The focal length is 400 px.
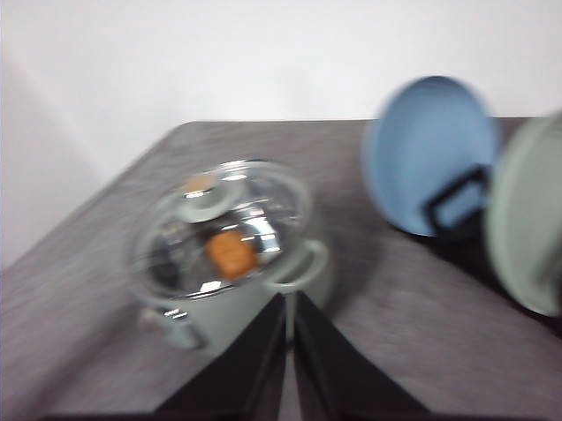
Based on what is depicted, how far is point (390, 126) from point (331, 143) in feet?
1.070

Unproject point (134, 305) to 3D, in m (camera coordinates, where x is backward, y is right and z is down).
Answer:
(-0.626, -0.226, 0.148)

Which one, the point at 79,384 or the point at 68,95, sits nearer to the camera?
the point at 79,384

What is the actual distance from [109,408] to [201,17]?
77.4cm

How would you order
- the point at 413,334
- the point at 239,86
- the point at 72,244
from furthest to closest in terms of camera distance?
the point at 239,86 → the point at 72,244 → the point at 413,334

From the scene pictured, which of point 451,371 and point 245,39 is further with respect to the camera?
point 245,39

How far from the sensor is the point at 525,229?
1.276 feet

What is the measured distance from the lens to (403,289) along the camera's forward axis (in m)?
0.495

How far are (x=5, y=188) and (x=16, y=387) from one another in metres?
1.032

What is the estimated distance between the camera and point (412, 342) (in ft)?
1.445

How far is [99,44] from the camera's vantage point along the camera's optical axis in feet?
3.648

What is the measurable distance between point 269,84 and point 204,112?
252 millimetres

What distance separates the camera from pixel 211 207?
458 mm

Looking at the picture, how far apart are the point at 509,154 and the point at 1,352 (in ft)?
2.483

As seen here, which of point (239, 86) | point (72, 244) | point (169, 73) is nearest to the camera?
point (72, 244)

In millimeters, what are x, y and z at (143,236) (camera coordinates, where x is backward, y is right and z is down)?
(-525, -179, 35)

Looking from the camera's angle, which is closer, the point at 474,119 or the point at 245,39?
the point at 474,119

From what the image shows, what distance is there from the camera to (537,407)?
35.6cm

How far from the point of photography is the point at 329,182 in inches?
27.95

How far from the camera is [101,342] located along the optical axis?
589mm

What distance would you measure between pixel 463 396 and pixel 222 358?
0.382m

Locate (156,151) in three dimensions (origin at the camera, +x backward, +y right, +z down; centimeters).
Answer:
(-104.7, -32.2, -15.4)

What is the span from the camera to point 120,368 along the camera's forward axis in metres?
0.541
